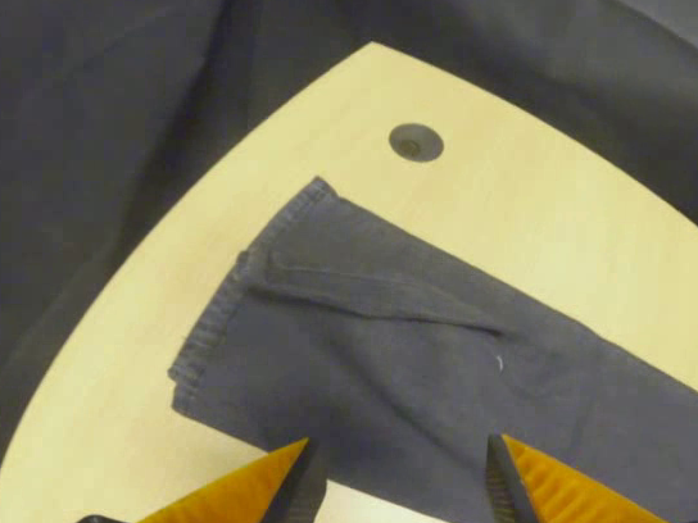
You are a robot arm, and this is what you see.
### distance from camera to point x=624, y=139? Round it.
0.60 meters

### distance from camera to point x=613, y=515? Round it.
0.07 meters

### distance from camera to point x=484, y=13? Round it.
0.59 meters

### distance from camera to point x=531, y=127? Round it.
0.50 meters

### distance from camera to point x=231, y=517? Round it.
0.09 meters

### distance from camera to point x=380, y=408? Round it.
0.31 meters

